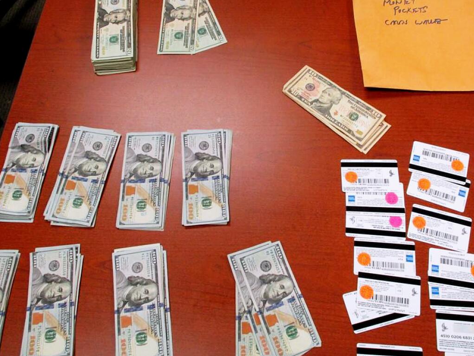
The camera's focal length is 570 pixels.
Question: How far apart, point to point, are the credit card located at x=369, y=315 and the stack of cash located at x=141, y=314?
A) 20.6 inches
B) 35.4 inches
C) 12.0 inches
Answer: C

Question: From end to end, how long is the credit card located at x=369, y=315?
A) 1.4 inches
B) 3.5 inches
C) 0.9 inches
D) 2.2 inches
Answer: B

